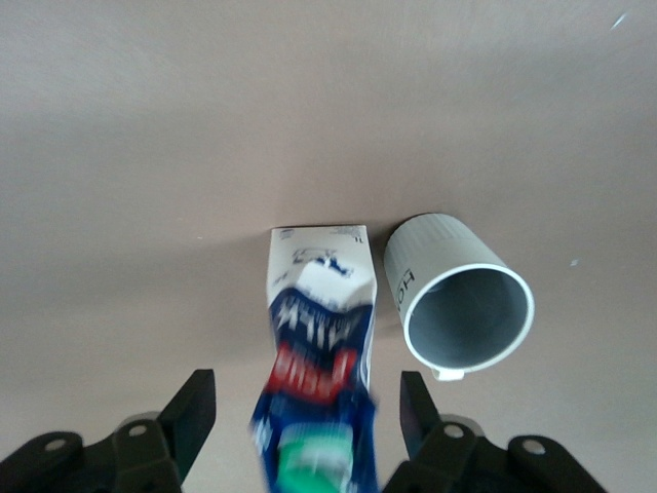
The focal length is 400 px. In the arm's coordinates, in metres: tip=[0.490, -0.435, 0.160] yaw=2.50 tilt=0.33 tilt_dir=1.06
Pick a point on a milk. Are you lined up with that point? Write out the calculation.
Milk: at (316, 359)
Going straight down, the gripper lands at: (306, 401)
Offset right in the image ≈ 0.004 m
Offset up in the image ≈ 0.011 m
Image right, in the arm's axes = (cos(yaw), sin(yaw)) = (cos(2.50), sin(2.50)) = (-0.801, 0.598)
Image up, in the arm's axes = (-sin(yaw), cos(yaw)) = (-0.598, -0.801)
Move = offset right · image right + offset up · image up = 0.004 · (-0.801, 0.598) + 0.011 · (-0.598, -0.801) = (-0.010, -0.006) m
Goal = tip + move = (0.490, -0.435) + (-0.010, -0.006) = (0.480, -0.441) m
Distance to move = √((-0.010)² + (-0.006)²) = 0.012 m
Lined up (within 0.02 m)? 0.012 < 0.02, so yes
